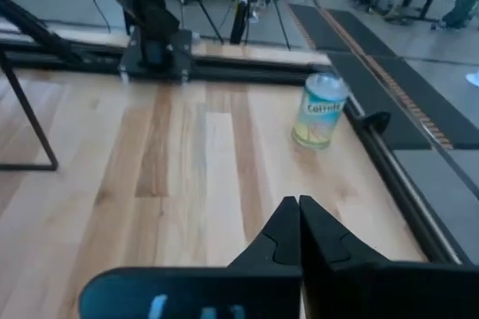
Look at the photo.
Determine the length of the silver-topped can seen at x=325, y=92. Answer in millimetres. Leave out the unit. 120
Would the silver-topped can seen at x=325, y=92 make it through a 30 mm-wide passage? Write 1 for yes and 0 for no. 0
